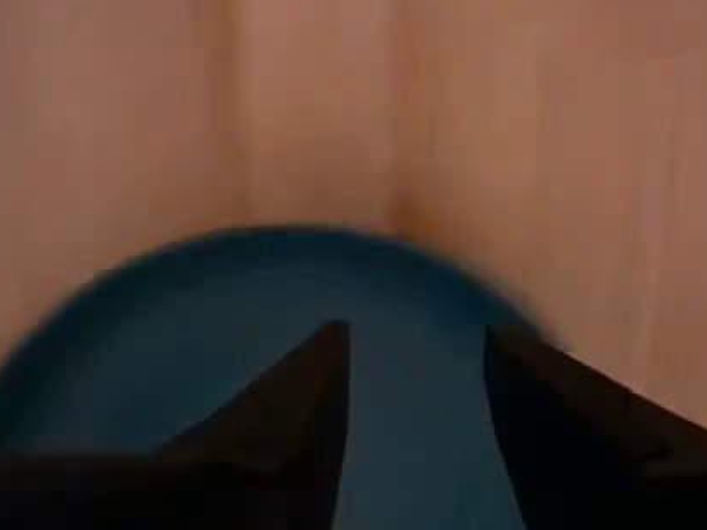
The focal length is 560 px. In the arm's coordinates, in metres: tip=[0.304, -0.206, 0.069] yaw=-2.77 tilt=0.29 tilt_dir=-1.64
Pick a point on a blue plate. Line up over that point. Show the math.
Blue plate: pixel (175, 328)
Going straight down, the gripper lands at: (377, 293)
Error right in the image ≈ -0.064 m
Error up in the image ≈ -0.010 m
Image right, in the arm's axes = (cos(yaw), sin(yaw)) = (cos(-2.77), sin(-2.77)) = (-0.932, -0.363)
Image up, in the arm's axes = (-sin(yaw), cos(yaw)) = (0.363, -0.932)
Move = error right * image right + error up * image up = -0.064 * (-0.932, -0.363) + (-0.010) * (0.363, -0.932) = (0.056, 0.033) m
New position = tip + move = (0.304, -0.206) + (0.056, 0.033) = (0.360, -0.173) m
Distance to move = sqrt(0.056^2 + 0.033^2) = 0.065 m
Lined up before moving (within 0.02 m)? 0.065 >= 0.02, so no
